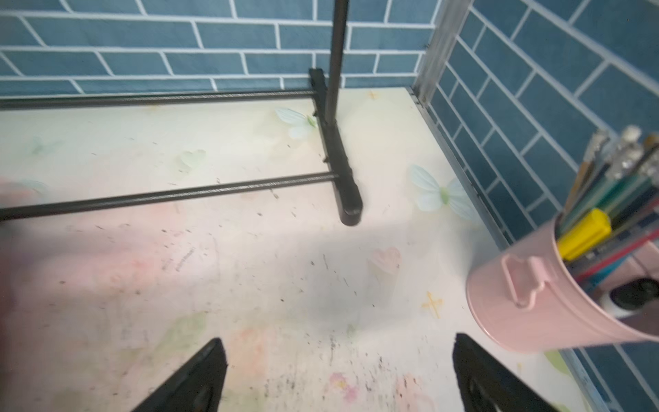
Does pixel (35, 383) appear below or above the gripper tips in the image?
below
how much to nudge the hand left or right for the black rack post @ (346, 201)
1.5 cm right
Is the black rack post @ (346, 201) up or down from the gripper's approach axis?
down
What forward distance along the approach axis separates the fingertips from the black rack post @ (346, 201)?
20.5 cm
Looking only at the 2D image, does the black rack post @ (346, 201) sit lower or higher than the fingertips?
higher
